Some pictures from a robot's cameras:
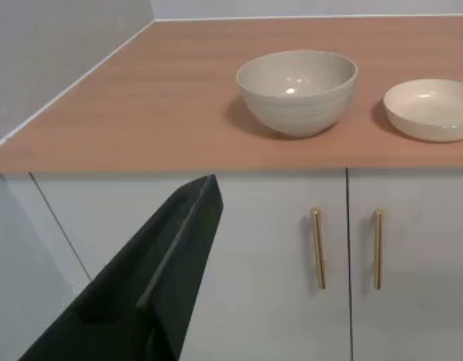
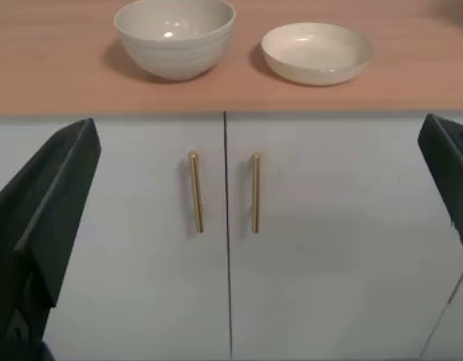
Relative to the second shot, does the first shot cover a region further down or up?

up

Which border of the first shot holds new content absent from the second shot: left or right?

left

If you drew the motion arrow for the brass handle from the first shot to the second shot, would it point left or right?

left

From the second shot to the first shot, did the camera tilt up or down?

up

